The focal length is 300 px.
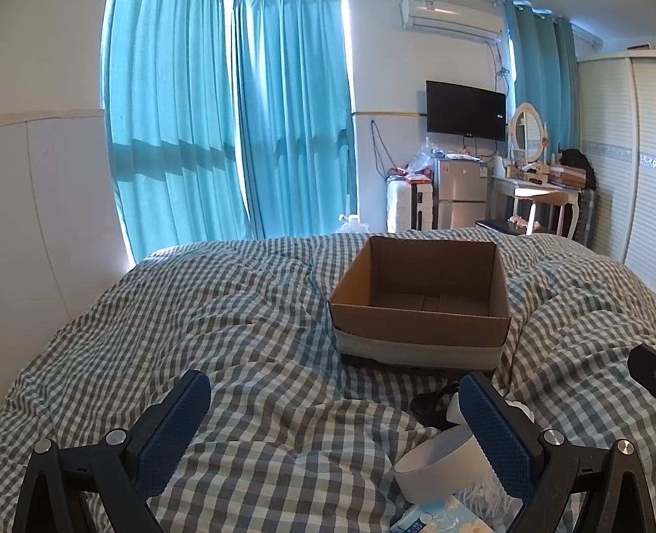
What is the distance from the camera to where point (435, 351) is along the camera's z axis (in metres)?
0.34

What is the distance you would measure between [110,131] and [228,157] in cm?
135.0

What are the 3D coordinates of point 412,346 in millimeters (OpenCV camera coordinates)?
(100, 94, 341)

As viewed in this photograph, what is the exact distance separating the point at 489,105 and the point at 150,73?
7.876 ft

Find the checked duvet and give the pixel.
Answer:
[228, 324]

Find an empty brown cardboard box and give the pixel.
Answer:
(421, 312)

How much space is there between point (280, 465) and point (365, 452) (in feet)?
0.24

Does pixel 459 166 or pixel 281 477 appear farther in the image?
pixel 459 166

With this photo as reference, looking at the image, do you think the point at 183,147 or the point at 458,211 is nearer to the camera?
the point at 183,147

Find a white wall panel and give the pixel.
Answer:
(27,225)

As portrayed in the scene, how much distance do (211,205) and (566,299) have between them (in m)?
1.76

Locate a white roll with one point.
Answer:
[436,461]

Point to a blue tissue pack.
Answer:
[444, 527]

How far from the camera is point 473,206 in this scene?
2.04 m

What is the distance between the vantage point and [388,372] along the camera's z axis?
15.03 inches

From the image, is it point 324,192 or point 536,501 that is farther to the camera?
point 324,192

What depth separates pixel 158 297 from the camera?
1.694 feet

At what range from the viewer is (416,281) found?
509mm

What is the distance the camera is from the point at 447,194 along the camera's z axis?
6.600ft

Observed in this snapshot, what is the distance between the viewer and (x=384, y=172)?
232.1 cm

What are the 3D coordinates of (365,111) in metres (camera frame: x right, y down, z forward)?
(0.283, -1.228, 2.151)

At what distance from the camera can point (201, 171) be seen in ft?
5.12
